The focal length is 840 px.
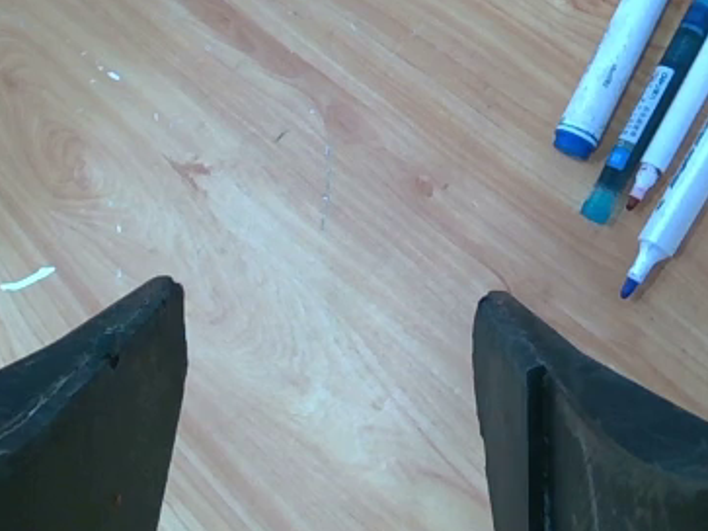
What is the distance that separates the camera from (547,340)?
115 mm

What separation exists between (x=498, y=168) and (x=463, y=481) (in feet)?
0.375

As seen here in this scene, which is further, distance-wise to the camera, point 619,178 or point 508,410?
point 619,178

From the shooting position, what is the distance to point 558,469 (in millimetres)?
87

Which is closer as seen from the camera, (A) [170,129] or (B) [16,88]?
(A) [170,129]

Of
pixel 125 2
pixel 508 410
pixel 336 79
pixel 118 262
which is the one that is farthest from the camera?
pixel 125 2

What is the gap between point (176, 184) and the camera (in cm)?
37.6

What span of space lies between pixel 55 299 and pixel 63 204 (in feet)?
0.152

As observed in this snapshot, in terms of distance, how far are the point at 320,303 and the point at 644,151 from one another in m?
0.135

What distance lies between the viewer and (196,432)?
0.347 metres

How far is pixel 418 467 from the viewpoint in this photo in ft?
1.005

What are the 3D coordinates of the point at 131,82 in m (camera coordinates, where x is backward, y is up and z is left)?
(-0.400, 0.089, 0.108)

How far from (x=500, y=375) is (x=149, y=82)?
0.317 metres

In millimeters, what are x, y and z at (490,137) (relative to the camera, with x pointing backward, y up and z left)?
(-319, 49, -52)

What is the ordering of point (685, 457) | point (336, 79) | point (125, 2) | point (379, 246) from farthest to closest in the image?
point (125, 2) > point (336, 79) > point (379, 246) > point (685, 457)

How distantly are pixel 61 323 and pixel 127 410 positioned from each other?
293mm

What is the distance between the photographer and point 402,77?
13.38 inches

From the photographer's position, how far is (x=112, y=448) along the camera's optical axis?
0.353 feet

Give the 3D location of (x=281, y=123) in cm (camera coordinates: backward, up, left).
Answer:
(-35.9, 6.2, 3.1)

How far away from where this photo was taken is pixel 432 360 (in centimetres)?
31.2

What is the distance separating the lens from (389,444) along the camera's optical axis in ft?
1.025

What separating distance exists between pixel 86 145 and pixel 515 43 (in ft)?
0.693

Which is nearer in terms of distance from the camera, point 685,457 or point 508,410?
point 685,457
